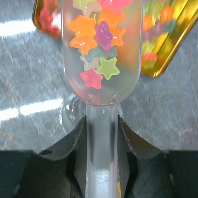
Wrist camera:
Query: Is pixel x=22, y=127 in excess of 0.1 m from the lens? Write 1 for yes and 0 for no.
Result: 1
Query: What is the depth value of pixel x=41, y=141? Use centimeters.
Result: 26.7 cm
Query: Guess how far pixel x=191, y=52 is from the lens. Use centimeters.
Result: 26.2 cm
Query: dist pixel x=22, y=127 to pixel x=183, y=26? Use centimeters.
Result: 27.5 cm
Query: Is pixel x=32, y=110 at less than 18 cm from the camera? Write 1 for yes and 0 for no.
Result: 0
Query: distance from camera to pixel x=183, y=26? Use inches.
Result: 8.1 in
